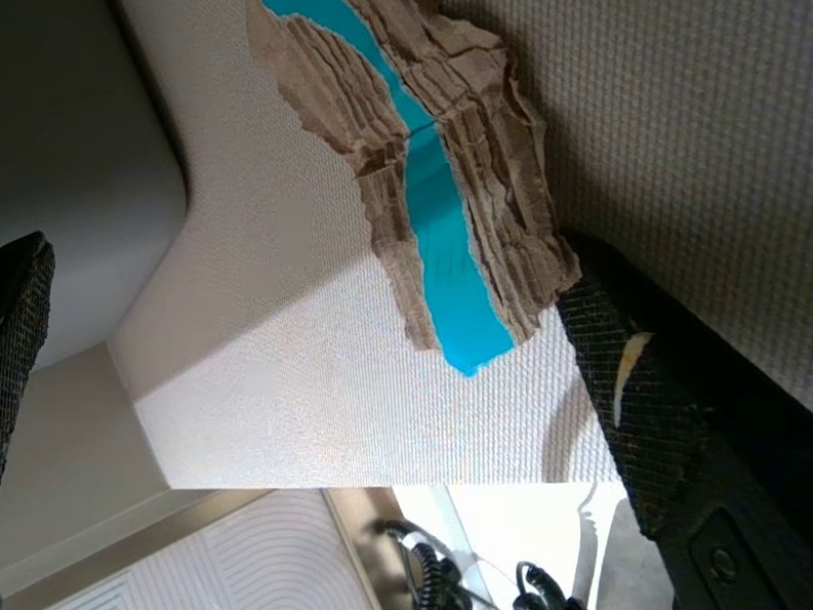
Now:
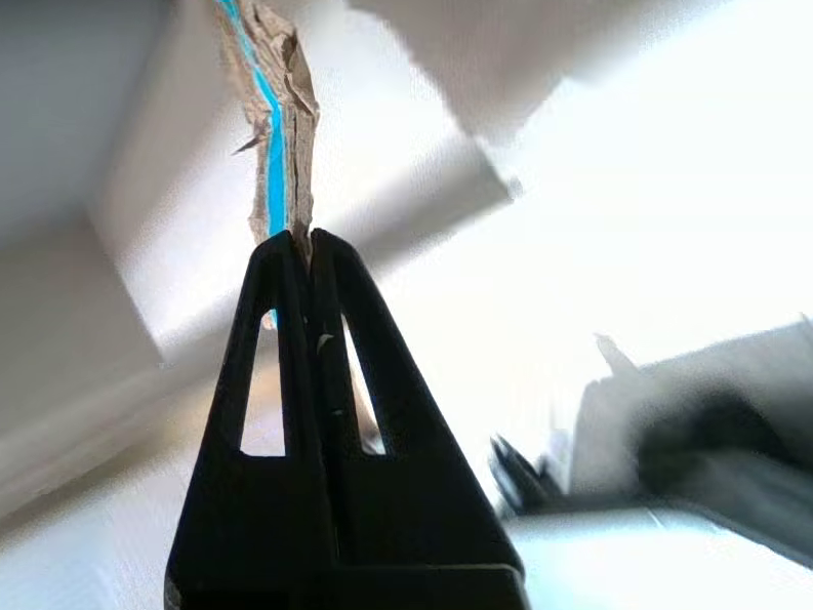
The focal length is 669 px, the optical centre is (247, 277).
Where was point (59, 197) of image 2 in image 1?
[60, 345]
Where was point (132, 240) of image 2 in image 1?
[136, 385]
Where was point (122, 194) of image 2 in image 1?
[126, 340]
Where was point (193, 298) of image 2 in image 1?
[195, 462]
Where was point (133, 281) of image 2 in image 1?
[138, 422]
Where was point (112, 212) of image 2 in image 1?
[117, 352]
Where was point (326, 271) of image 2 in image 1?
on the gripper
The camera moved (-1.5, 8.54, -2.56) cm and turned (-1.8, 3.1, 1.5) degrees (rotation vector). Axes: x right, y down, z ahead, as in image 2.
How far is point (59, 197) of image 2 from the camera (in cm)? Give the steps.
Match in image 1: (60, 345)
Lens distortion: small
Without the rotation = (60, 345) rotated by (1.8, -3.1, -1.5) degrees = (23, 330)
Disparity in y = 330 - 197 = 133 px
Pixels from centre = 330 - 277 = 53 px
Depth = (focal length * move down - pixels from centre * move ahead) / disparity = (669 * 8.54 - 53 * (-2.56)) / 133 = (5713.26 - (-135.68)) / 133 = 5848.94 / 133 = 44.0 cm
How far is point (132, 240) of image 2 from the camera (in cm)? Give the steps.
Match in image 1: (136, 385)
Lens distortion: small
Without the rotation = (136, 385) rotated by (1.8, -3.1, -1.5) degrees = (102, 368)
Disparity in y = 368 - 240 = 128 px
Pixels from centre = 368 - 277 = 91 px
Depth = (focal length * move down - pixels from centre * move ahead) / disparity = (669 * 8.54 - 91 * (-2.56)) / 128 = (5713.26 - (-232.96)) / 128 = 5946.22 / 128 = 46.5 cm
